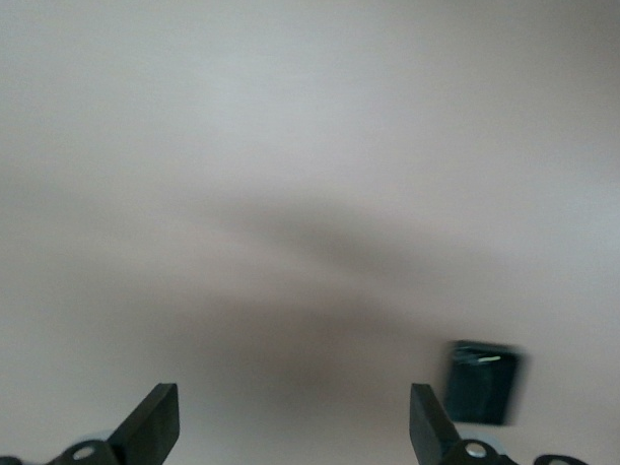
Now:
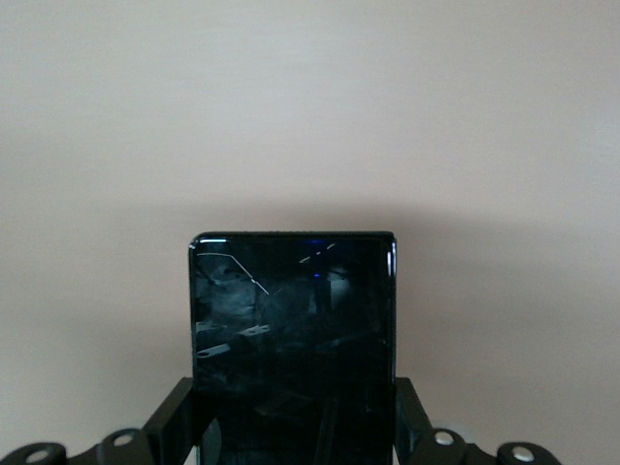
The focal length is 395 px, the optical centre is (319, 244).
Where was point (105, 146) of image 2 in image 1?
[185, 212]
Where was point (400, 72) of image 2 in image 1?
[378, 202]
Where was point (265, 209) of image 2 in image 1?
[281, 268]
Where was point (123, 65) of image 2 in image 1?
[208, 166]
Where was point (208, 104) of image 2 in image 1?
[258, 199]
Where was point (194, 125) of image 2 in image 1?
[246, 210]
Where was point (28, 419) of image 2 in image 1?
[85, 381]
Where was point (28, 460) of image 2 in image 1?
on the gripper
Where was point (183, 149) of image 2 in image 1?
[236, 223]
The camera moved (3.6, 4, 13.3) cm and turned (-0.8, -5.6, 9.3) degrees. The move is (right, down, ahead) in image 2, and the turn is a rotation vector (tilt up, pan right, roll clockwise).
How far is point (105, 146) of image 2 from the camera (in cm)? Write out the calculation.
Same point in image 1: (185, 212)
Lens distortion: small
Without the rotation = (185, 212) rotated by (0.8, 5.6, -9.3) degrees = (223, 226)
Disparity in x = 223 − 105 = 118 px
Pixels from centre = 223 − 319 = -96 px
Depth = (focal length × move right − pixels from centre × move ahead) ÷ disparity = (395 × 3.6 − (-96) × 13.3) ÷ 118 = (1422 − (-1276.8)) ÷ 118 = 2698.8 ÷ 118 = 22.9 cm
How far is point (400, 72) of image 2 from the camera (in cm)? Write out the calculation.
Same point in image 1: (378, 202)
Lens distortion: small
Without the rotation = (378, 202) rotated by (0.8, 5.6, -9.3) degrees = (410, 183)
Disparity in y = 183 − 72 = 111 px
Pixels from centre = 183 − 244 = -61 px
Depth = (focal length × move down − pixels from centre × move ahead) ÷ disparity = (395 × 4 − (-61) × 13.3) ÷ 111 = (1580 − (-811.3)) ÷ 111 = 2391.3 ÷ 111 = 21.5 cm
